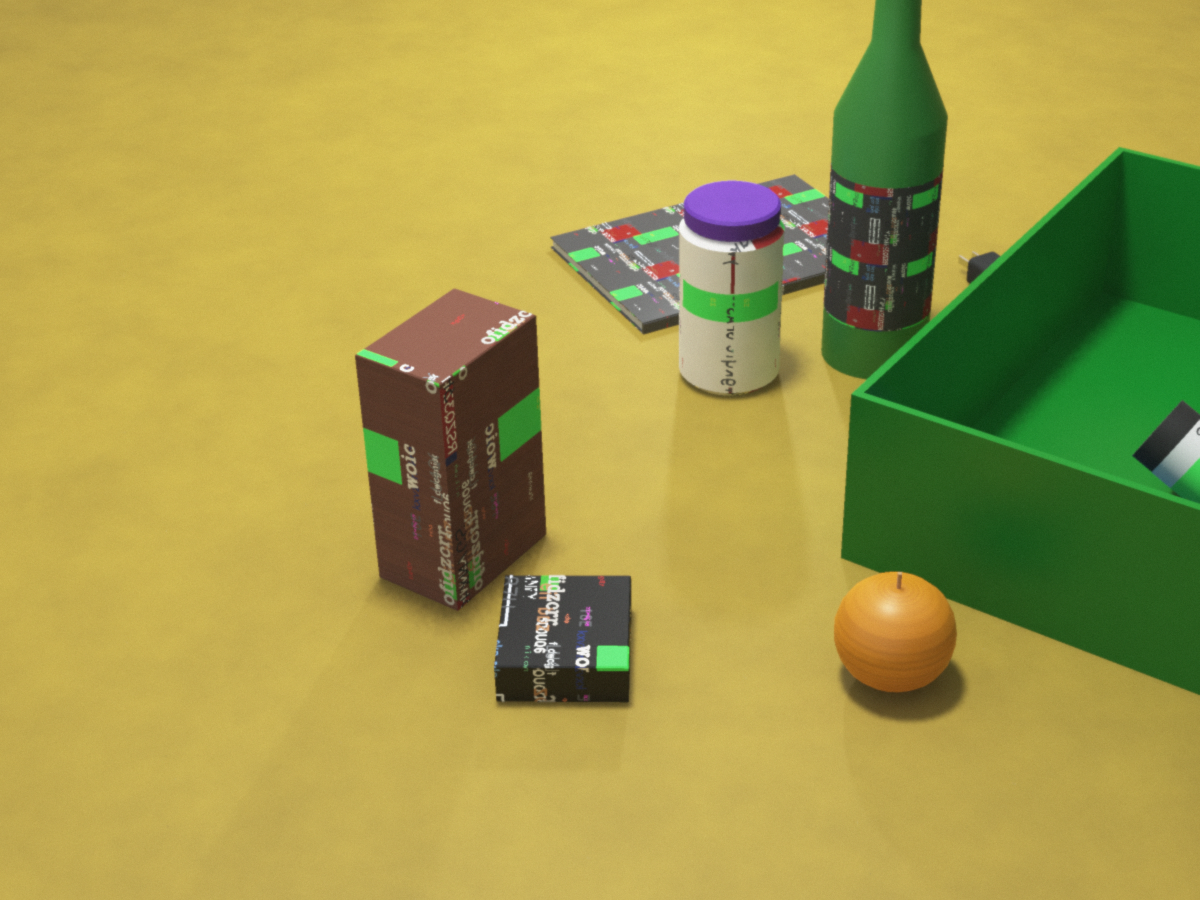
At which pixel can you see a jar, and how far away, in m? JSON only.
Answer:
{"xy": [730, 287], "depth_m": 1.258}

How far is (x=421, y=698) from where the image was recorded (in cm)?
105.7

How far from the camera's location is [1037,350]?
1.330m

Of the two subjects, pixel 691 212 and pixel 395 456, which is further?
pixel 691 212

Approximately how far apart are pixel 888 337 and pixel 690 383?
142 mm

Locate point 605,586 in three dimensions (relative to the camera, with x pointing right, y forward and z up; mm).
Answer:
(3, 1095, -80)

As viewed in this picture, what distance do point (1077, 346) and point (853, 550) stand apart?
0.311 meters

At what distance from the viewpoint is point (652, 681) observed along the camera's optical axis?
3.492 ft

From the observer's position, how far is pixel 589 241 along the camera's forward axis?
1.488 metres

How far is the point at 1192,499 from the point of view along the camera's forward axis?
1.105 meters

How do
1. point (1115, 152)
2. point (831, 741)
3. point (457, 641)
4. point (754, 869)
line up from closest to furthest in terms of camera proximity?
point (754, 869)
point (831, 741)
point (457, 641)
point (1115, 152)

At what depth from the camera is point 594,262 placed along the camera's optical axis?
1459 millimetres

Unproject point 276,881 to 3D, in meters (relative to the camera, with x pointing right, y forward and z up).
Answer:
(-0.163, 0.945, -0.218)

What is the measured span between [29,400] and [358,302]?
256mm

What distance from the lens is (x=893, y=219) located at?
1254 mm

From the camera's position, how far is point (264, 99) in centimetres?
175.9

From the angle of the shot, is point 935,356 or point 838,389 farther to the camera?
point 838,389

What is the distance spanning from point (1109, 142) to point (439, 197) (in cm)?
58.9
